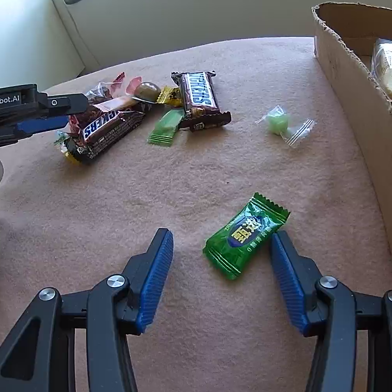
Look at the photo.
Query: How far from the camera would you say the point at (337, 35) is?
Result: 11.0cm
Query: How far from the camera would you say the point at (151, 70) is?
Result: 26.2cm
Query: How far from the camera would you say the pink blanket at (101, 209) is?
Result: 16.8cm
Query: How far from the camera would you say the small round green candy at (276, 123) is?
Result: 15.2cm
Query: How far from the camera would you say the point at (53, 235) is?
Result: 16.5cm
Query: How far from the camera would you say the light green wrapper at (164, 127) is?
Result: 19.0cm
